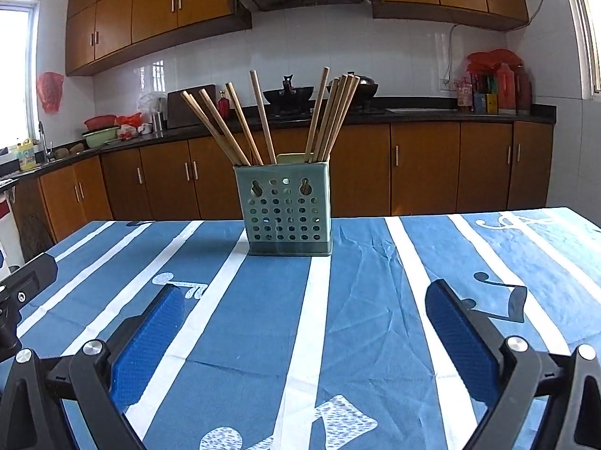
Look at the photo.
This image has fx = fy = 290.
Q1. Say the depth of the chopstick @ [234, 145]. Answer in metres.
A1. Around 0.374m.

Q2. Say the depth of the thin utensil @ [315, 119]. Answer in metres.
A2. Around 0.349m.

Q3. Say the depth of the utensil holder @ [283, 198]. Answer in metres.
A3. Around 0.406m.

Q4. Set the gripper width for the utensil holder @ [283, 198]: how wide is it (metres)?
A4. Maybe 0.128m.

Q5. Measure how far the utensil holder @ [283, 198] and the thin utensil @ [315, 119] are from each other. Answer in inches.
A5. Somewhere around 4.7in.

